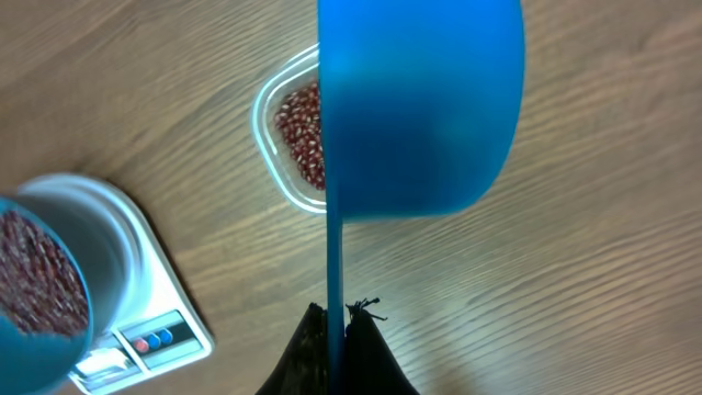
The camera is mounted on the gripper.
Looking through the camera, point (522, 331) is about 0.359 metres away.
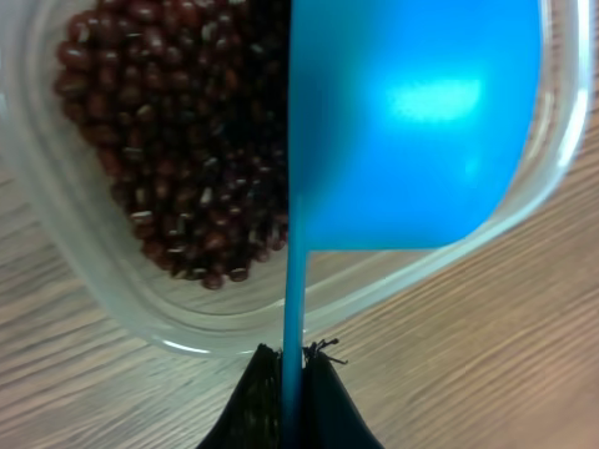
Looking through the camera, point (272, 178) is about 0.140 metres away.
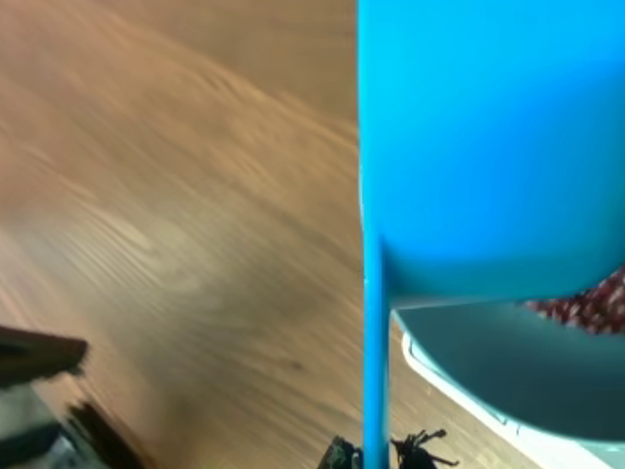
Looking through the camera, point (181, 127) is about 0.474 metres away.
